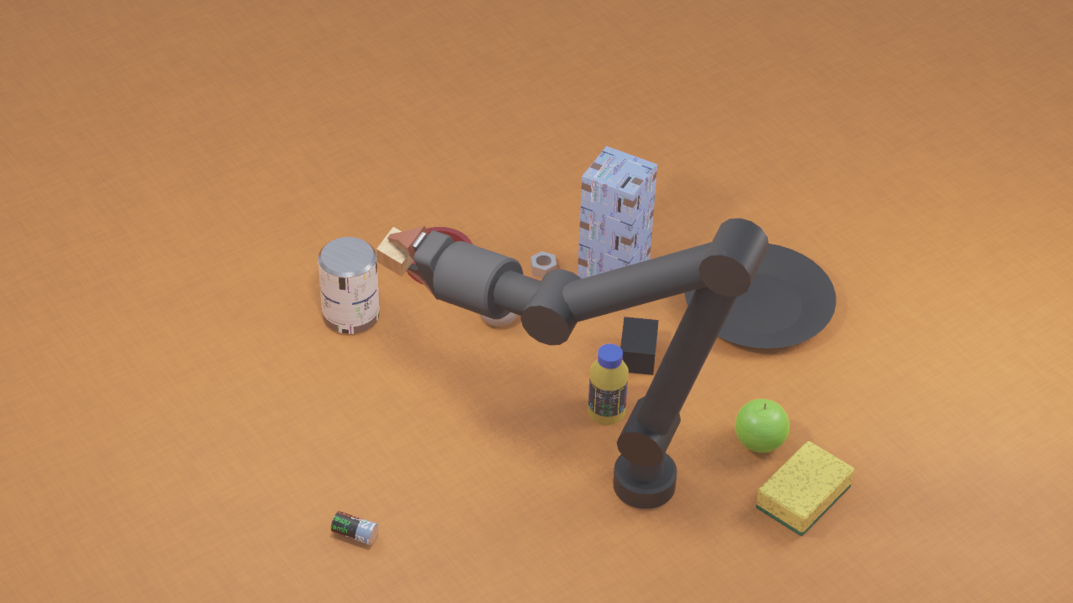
Is the cube at (393, 255) at a shallower depth than the nut at (542, 260)? (Y/N)
Y
The sponge at (805, 488) is how far from the camera? Give it in meters.
2.44 m
Does the camera see the surface at (208, 586) at a greater distance than the surface at (323, 54)? (Y/N)
N
